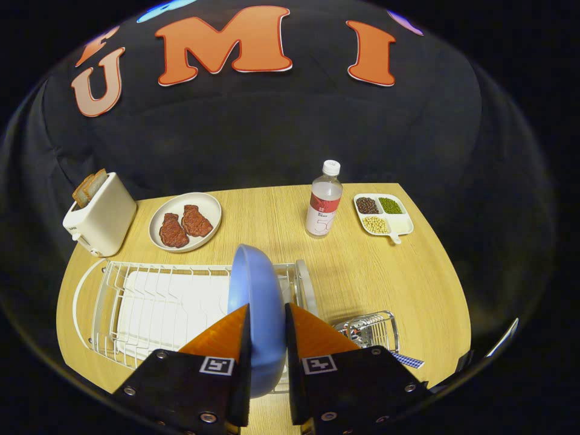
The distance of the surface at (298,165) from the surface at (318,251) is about 32.7 centimeters.
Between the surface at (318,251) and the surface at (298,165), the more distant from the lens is the surface at (298,165).
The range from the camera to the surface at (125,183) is 56.6 centimeters.
